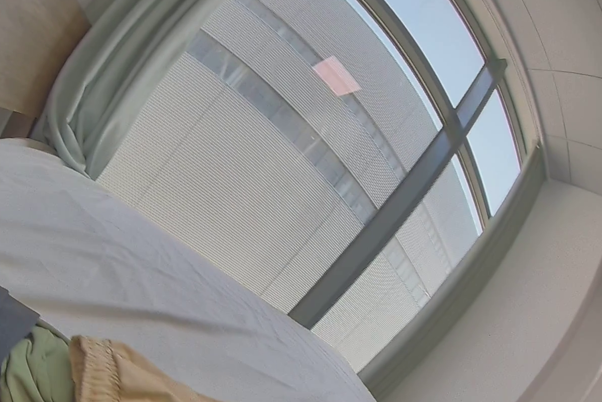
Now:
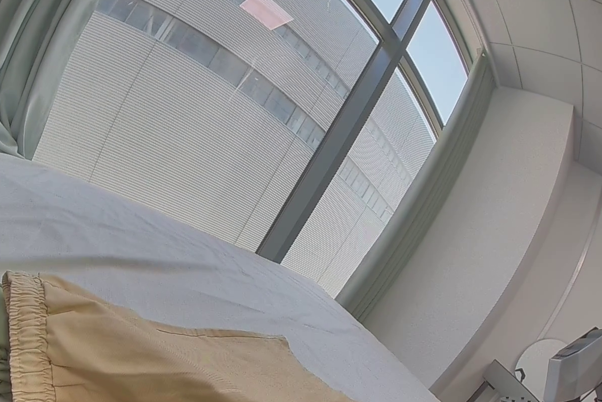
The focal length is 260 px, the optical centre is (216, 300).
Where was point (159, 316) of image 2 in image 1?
[204, 386]
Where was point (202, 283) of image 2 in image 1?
[242, 350]
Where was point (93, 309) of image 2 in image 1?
[167, 401]
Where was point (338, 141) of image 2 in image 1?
[389, 220]
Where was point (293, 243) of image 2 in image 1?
[327, 312]
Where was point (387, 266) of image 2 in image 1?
[414, 348]
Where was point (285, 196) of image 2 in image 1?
[328, 265]
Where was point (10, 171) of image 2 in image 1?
[75, 191]
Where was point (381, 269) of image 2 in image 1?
[408, 351]
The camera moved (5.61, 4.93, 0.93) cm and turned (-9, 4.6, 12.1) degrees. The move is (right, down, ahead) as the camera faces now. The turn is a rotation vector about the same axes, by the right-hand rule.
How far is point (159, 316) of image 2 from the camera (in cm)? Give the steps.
In image 1: (204, 386)
Lens distortion: small
With the camera's turn undone = (204, 386) rotated by (9, -4.6, -12.1) degrees = (197, 346)
Parallax in x = 197 - 159 = 38 px
Pixels from centre = 197 - 216 = -19 px
Depth = (focal length × move right - pixels from centre × move ahead) / parallax = (260 × 5.61 - (-19) × 0.93) / 38 = (1458.6 - (-17.67)) / 38 = 1476.27 / 38 = 38.8 cm
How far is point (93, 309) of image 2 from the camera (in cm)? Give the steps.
In image 1: (167, 401)
Lens distortion: too large to triangulate
Depth by eye ≈ 19.3 cm
